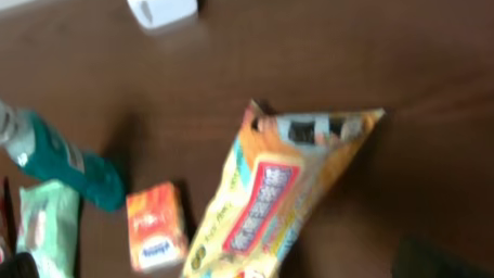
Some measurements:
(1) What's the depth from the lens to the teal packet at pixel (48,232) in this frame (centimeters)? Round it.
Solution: 37 centimeters.
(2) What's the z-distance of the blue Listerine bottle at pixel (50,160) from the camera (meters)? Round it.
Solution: 0.30 meters.
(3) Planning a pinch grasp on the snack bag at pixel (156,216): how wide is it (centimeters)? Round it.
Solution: 5 centimeters.
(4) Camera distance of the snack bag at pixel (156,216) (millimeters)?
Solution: 331 millimeters.
